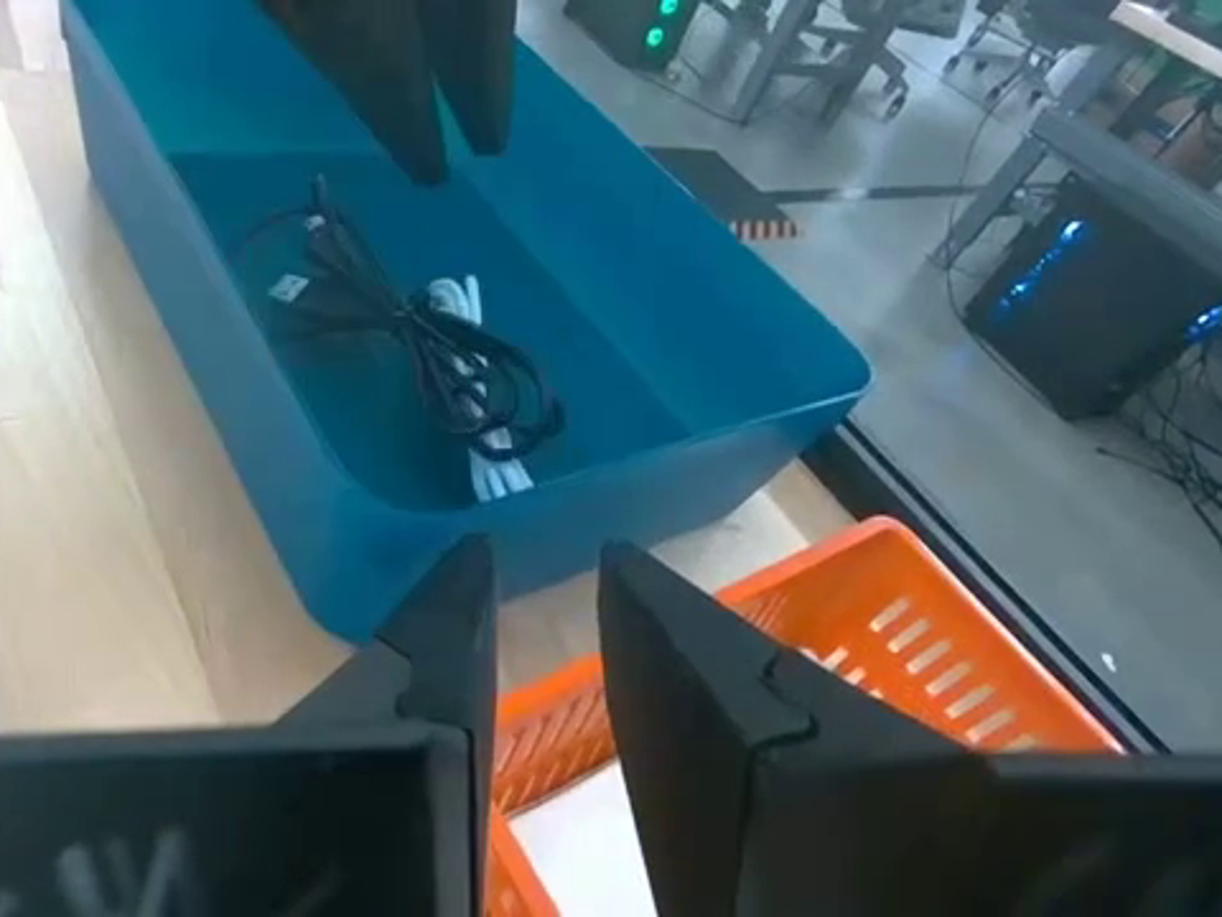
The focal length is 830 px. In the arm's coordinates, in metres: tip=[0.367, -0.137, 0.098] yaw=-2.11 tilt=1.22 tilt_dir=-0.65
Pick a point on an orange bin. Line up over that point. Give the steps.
Orange bin: pixel (861, 599)
Going straight down, the gripper lands at: (394, 895)
Error right in the picture ≈ 0.118 m
Error up in the picture ≈ 0.077 m
Picture right, in the arm's axes = (cos(yaw), sin(yaw)) = (cos(-2.11), sin(-2.11)) = (-0.513, -0.858)
Picture up, in the arm's axes = (-sin(yaw), cos(yaw)) = (0.858, -0.513)
Move = error right × picture right + error up × picture up = 0.118 × (-0.513, -0.858) + 0.077 × (0.858, -0.513) = (0.006, -0.141) m
New position = tip + move = (0.367, -0.137) + (0.006, -0.141) = (0.373, -0.278) m
Distance to move = √(0.006² + (-0.141)²) = 0.141 m
Lined up before the move (within 0.02 m)? 0.141 ≥ 0.02, so no
